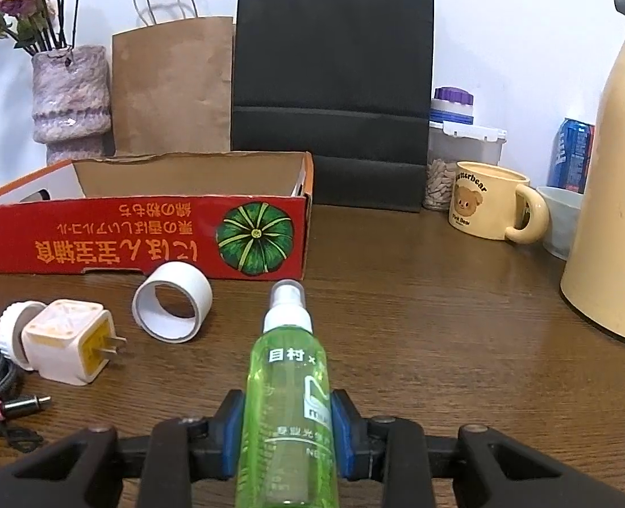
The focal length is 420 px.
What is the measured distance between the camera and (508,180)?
448 mm

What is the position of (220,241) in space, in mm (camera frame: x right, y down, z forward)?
(-70, -10, 321)

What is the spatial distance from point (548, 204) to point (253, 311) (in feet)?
1.144

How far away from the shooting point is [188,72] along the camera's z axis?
1.833ft

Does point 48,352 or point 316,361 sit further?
point 48,352

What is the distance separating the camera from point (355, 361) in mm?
246

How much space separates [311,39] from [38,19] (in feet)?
1.338

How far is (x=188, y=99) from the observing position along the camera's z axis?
0.569 m

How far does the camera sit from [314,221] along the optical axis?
49.3 cm

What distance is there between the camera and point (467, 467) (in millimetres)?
76

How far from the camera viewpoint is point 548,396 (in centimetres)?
21.7

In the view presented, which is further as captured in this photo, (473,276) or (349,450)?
(473,276)

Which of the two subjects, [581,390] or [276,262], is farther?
[276,262]

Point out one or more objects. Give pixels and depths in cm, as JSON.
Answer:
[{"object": "bear mug", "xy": [491, 203], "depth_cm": 46.1}, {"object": "red cardboard box", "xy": [138, 236], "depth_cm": 31.7}, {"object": "green spray bottle", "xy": [286, 401], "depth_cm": 12.2}]

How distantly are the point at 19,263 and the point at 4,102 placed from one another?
56.8 cm

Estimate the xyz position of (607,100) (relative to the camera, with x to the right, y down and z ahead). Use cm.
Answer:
(24.8, -13.6, 27.4)

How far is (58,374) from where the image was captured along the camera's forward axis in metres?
0.199

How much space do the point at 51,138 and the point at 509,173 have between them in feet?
2.150
